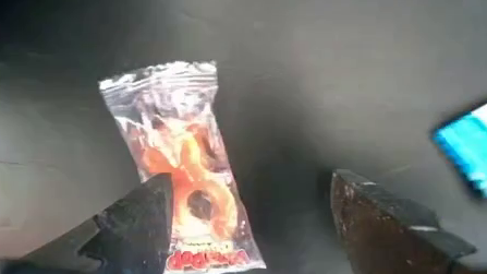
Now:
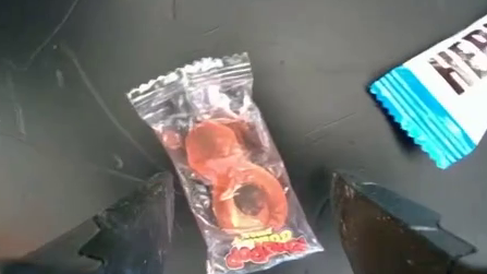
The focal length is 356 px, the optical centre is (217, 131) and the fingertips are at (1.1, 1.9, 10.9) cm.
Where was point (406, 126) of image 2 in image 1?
[474, 176]
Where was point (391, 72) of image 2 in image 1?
[459, 120]
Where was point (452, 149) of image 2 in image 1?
out of view
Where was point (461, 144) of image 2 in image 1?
out of view
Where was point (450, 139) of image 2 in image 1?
out of view
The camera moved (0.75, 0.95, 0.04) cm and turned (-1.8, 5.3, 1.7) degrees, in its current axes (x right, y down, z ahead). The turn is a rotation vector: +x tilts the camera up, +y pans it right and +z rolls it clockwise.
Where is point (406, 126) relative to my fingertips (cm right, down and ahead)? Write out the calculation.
Match in image 1: (474, 176)
Lens distortion: small
With the camera's turn undone = (474, 176) rotated by (1.8, -5.3, -1.7) degrees = (427, 156)
Disparity in y = 156 - 126 = 30 px
Pixels from centre = 156 - 131 = 25 px
Depth = (focal length * move down - pixels from centre * move ahead) / disparity = (356 * 0.95 - 25 * 0.04) / 30 = (338.2 - 1) / 30 = 337.2 / 30 = 11.2 cm
Right of the camera = (x - centre x) * depth / focal length = (406 - 217) * 11.2 / 356 = 5.9 cm
Down from the camera = (y - centre y) * depth / focal length = (126 - 131) * 11.2 / 356 = -0.2 cm
Offset = (right, down, depth) - fingertips = (5.9, -0.2, 11.2) - (1.1, 1.9, 10.9) = (4.8, -2.1, 0.3) cm
Between the fingers? no
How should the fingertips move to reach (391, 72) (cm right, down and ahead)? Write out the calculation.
Match in image 1: (459, 120)
Lens distortion: small
With the camera's turn undone = (459, 120) rotated by (1.8, -5.3, -1.7) degrees = (413, 103)
Disparity in y = 103 - 72 = 31 px
Pixels from centre = 103 - 131 = -28 px
Depth = (focal length * move down - pixels from centre * move ahead) / disparity = (356 * 0.95 - (-28) * 0.04) / 31 = (338.2 - (-1.12)) / 31 = 339.32 / 31 = 10.9 cm
Right of the camera = (x - centre x) * depth / focal length = (391 - 217) * 10.9 / 356 = 5.3 cm
Down from the camera = (y - centre y) * depth / focal length = (72 - 131) * 10.9 / 356 = -1.8 cm
Offset = (right, down, depth) - fingertips = (5.3, -1.8, 10.9) - (1.1, 1.9, 10.9) = (4.2, -3.7, 0.0) cm
Between the fingers? no
